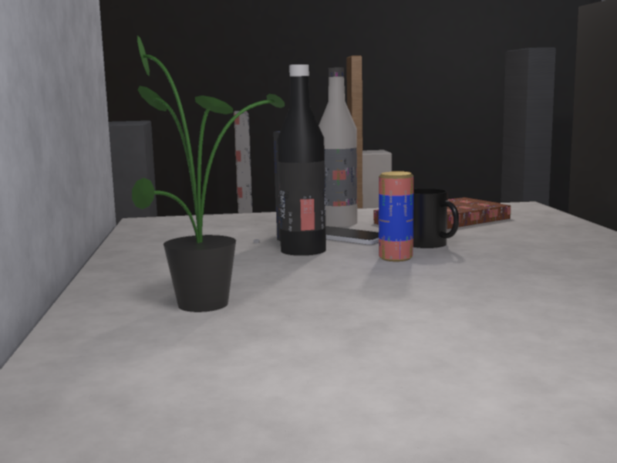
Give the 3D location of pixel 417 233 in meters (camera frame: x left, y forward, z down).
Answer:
(-0.181, 1.187, 0.003)

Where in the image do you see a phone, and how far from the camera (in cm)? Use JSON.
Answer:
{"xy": [352, 235], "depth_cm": 126.1}

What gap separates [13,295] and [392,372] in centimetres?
44.0

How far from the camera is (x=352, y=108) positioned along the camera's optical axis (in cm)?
259.3

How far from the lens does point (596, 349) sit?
2.384ft

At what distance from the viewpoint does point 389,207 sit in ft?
3.56

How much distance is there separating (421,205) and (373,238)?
0.354 feet

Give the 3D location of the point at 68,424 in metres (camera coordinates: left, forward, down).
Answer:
(0.197, 0.587, 0.158)

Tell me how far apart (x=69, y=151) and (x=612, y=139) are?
41.02 inches

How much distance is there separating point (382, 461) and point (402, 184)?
0.61 m

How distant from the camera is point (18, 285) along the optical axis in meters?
0.83

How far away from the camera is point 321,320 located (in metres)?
0.83

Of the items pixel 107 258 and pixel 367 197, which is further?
pixel 367 197

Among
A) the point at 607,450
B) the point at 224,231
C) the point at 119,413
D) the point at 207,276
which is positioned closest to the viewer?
the point at 607,450

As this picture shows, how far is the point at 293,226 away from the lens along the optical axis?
3.766ft

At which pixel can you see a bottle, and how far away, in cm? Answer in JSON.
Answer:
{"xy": [339, 155], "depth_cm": 136.0}

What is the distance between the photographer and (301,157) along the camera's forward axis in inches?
44.22

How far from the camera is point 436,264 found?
1.08m

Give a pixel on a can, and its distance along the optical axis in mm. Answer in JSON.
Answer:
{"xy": [396, 216], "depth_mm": 1084}
